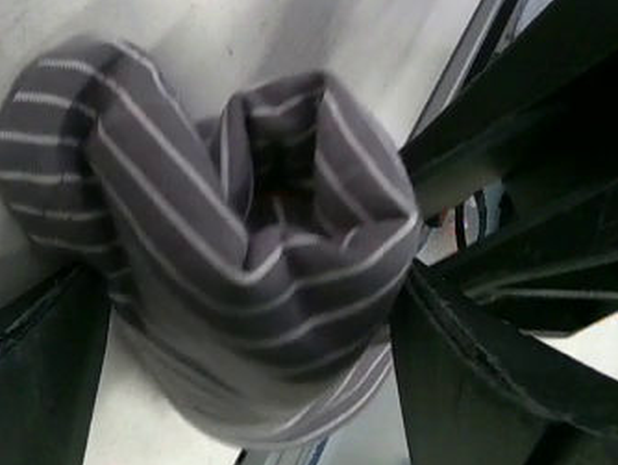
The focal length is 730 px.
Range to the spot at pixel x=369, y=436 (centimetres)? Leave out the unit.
49.0

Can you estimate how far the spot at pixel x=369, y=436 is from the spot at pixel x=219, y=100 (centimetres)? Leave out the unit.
35.5

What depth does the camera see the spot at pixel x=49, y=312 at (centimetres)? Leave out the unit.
11.1

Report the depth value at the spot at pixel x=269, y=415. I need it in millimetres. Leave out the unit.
150

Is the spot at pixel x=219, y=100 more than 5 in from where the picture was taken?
Yes.

